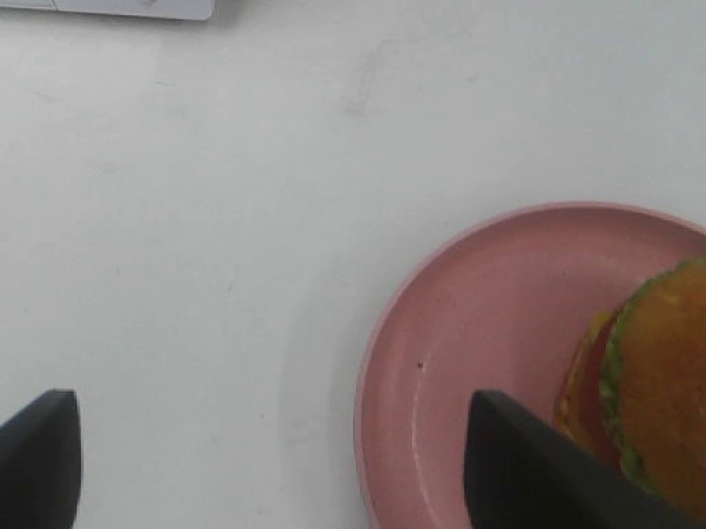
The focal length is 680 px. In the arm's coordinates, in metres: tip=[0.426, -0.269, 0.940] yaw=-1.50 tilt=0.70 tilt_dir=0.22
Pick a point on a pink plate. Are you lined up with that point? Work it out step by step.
Pink plate: at (467, 370)
Going straight down, the gripper lands at: (316, 472)
Error right in the image: about 0.070 m
Error up in the image: about 0.045 m
Image right, in the arm's axes = (cos(yaw), sin(yaw)) = (cos(-1.50), sin(-1.50)) = (0.071, -0.997)
Image up, in the arm's axes = (-sin(yaw), cos(yaw)) = (0.997, 0.071)
Move = error right * image right + error up * image up = 0.070 * (0.071, -0.997) + 0.045 * (0.997, 0.071) = (0.050, -0.067) m
Goal = tip + move = (0.426, -0.269) + (0.050, -0.067) = (0.476, -0.336) m
Length of the move = sqrt(0.050^2 + (-0.067)^2) = 0.084 m
Lined up (within 0.02 m)? 0.084 >= 0.02, so no
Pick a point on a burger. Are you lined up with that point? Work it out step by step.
Burger: at (659, 375)
Going straight down, the gripper lands at: (316, 472)
Error right in the image: about 0.121 m
Error up in the image: about 0.030 m
Image right, in the arm's axes = (cos(yaw), sin(yaw)) = (cos(-1.50), sin(-1.50)) = (0.071, -0.997)
Image up, in the arm's axes = (-sin(yaw), cos(yaw)) = (0.997, 0.071)
Move = error right * image right + error up * image up = 0.121 * (0.071, -0.997) + 0.030 * (0.997, 0.071) = (0.039, -0.119) m
Goal = tip + move = (0.426, -0.269) + (0.039, -0.119) = (0.465, -0.388) m
Length of the move = sqrt(0.039^2 + (-0.119)^2) = 0.125 m
Lined up (within 0.02 m)? 0.125 >= 0.02, so no
